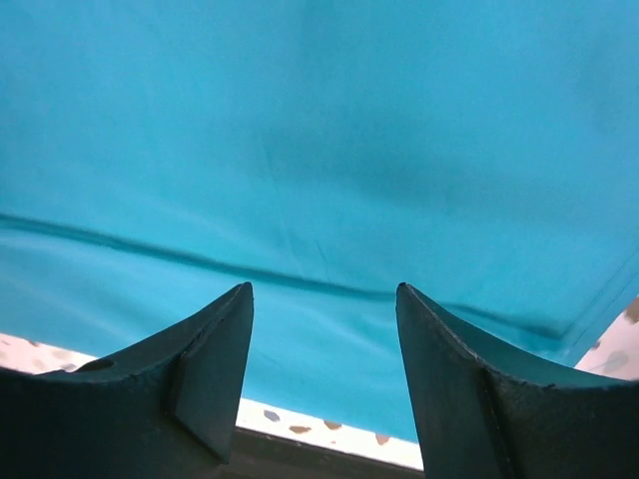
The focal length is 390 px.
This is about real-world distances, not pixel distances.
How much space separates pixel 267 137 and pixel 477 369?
0.16 m

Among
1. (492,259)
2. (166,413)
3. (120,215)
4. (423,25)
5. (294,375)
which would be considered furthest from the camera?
(294,375)

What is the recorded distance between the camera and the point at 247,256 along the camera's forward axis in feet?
0.78

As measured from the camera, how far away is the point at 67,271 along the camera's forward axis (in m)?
0.27

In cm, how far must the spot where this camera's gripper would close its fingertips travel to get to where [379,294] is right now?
9.4

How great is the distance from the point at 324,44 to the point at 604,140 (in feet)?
0.43

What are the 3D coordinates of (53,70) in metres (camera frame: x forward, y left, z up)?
(0.194, 0.137, 0.088)

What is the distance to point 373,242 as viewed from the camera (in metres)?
0.22

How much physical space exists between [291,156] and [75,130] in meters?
0.12

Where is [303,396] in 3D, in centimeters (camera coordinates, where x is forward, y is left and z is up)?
(29.4, 1.8, -11.3)

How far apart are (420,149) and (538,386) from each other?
6.02 inches

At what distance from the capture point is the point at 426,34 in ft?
0.54

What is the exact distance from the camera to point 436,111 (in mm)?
180

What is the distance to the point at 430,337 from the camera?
10.1 cm

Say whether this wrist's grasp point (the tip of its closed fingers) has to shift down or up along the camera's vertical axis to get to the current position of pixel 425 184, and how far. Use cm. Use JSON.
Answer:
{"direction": "up", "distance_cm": 4.9}

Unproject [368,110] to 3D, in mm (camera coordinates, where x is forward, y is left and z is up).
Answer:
(184, -19, 64)

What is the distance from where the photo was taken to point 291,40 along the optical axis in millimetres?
173

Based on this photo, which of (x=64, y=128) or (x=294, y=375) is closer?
(x=64, y=128)

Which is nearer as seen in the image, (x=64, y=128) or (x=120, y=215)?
(x=64, y=128)

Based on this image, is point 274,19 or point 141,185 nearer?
point 274,19

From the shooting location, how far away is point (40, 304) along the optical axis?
0.947 ft

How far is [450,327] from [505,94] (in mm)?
123

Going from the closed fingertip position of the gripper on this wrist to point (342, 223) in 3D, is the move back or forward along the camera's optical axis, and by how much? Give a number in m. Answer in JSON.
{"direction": "forward", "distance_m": 0.066}

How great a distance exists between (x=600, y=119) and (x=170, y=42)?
0.647 ft

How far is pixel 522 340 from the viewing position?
0.23 metres

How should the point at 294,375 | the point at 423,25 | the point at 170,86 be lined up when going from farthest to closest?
the point at 294,375, the point at 170,86, the point at 423,25

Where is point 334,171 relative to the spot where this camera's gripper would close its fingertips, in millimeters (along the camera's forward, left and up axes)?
(51, -5, 56)
